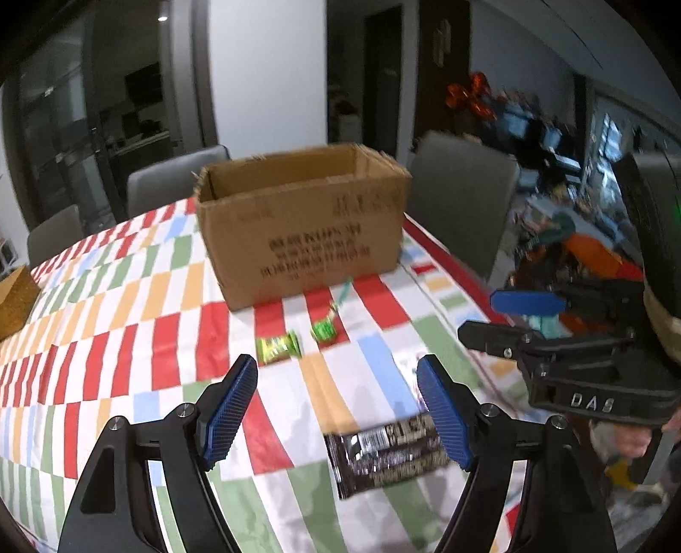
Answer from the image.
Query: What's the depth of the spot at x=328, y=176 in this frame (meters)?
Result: About 0.389 meters.
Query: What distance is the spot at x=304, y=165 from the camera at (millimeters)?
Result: About 365 millimeters.
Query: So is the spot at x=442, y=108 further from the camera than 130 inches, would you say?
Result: No.
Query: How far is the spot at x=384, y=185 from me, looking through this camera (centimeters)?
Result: About 26.9 centimeters.
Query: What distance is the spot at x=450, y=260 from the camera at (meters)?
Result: About 0.398 meters.
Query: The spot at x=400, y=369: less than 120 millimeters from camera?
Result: No.
